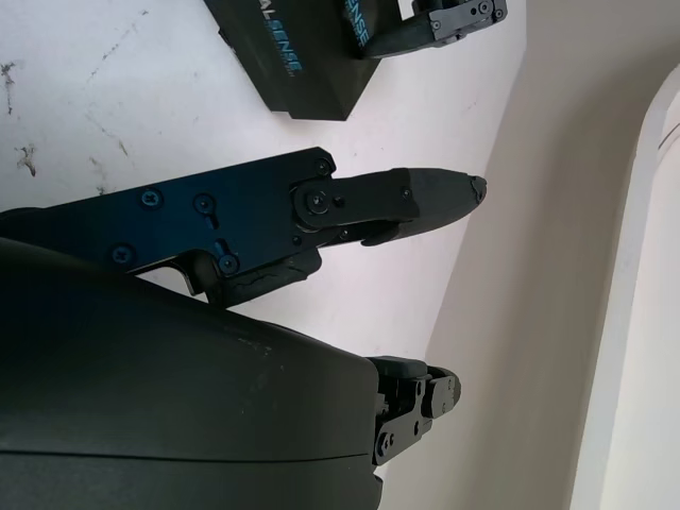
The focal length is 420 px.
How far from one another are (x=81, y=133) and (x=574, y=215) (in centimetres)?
104.9

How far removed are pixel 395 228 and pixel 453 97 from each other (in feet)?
1.805

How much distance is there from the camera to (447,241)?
2.332 feet

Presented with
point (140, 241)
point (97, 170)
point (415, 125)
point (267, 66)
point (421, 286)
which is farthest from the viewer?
point (421, 286)

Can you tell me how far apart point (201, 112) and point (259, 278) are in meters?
0.161

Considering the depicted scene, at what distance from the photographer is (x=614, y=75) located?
1091 mm

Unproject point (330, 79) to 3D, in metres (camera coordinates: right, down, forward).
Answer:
(-0.010, -0.100, 0.236)

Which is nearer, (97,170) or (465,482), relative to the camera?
(97,170)

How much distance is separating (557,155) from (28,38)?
1103 mm

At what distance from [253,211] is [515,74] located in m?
1.075

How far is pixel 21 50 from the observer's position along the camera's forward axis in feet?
0.478

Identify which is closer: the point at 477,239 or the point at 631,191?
the point at 631,191

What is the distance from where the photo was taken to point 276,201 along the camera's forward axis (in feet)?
0.277

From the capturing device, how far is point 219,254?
0.077 m

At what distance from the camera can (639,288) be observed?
0.828m

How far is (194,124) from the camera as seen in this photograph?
0.213m

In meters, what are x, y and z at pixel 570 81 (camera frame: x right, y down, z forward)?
(0.587, -0.464, 1.099)

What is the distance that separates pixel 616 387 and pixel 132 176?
2.499ft

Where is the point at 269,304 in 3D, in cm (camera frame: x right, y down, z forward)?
(-5.7, 3.4, 29.8)

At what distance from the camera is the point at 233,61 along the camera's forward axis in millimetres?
226

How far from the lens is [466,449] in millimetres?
860

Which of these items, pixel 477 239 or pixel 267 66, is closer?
pixel 267 66

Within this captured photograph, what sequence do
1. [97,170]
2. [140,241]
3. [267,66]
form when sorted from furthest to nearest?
1. [267,66]
2. [97,170]
3. [140,241]
